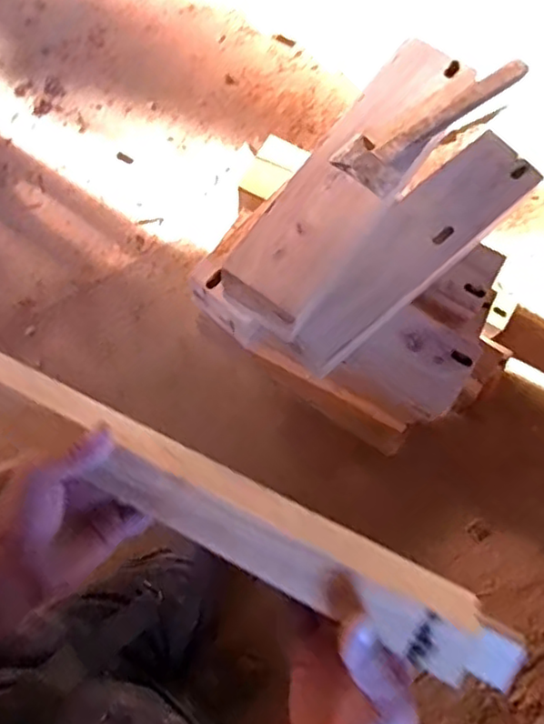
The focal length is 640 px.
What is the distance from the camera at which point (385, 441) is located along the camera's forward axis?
1416 mm

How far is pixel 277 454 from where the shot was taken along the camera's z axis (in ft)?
4.80

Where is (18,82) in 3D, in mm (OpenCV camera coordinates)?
(-704, -778, 1678)

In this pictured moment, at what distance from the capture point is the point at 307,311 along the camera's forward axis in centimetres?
93.4

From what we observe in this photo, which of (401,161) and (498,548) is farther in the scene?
(498,548)

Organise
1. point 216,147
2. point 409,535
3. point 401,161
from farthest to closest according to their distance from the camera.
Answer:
point 216,147 > point 409,535 > point 401,161

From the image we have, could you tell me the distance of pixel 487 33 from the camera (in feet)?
5.90

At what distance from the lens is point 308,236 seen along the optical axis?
82.2cm

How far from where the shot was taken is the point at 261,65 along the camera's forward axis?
172.6cm

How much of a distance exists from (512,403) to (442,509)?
292 millimetres

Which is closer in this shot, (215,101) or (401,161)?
(401,161)

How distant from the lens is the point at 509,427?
1.50 m

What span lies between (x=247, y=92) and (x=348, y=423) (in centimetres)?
94.1

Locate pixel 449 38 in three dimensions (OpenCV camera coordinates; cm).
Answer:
(50.2, -91.9, 178.9)

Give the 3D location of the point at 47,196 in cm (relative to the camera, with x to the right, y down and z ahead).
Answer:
(-58.2, -42.9, 159.5)

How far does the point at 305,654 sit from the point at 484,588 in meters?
1.07

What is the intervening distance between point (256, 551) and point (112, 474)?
0.395ft

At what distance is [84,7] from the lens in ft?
5.64

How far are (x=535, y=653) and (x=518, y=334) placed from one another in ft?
2.20

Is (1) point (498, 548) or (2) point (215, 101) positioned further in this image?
(2) point (215, 101)

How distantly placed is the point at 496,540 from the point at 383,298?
78.7 cm

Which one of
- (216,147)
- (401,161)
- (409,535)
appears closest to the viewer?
(401,161)

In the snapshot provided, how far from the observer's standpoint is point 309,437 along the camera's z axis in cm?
145.0
